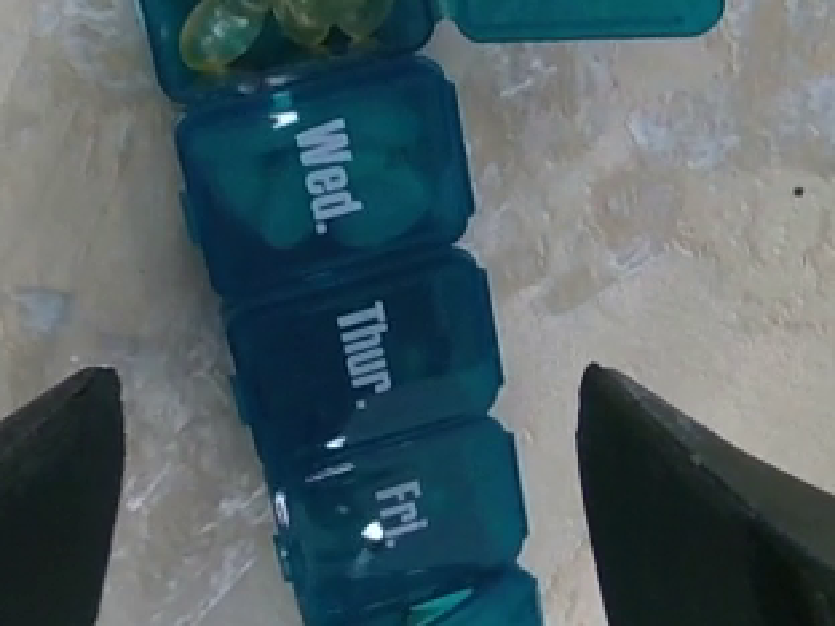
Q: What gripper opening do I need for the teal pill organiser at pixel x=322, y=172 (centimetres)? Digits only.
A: 2.7
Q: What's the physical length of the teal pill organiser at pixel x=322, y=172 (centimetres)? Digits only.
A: 3.9
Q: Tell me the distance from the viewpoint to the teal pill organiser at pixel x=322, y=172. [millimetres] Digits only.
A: 145
